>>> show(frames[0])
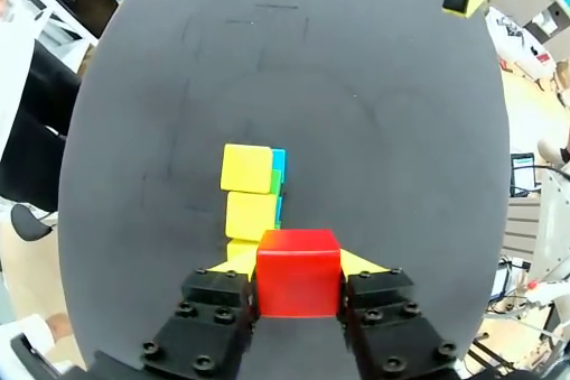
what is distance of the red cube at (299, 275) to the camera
8.2 cm
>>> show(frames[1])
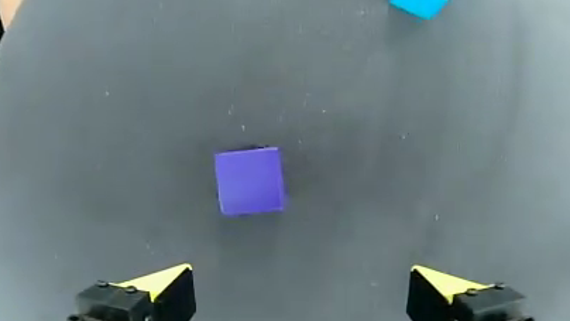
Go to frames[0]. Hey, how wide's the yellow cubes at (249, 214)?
3.5 cm
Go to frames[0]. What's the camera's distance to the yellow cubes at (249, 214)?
14.8 cm
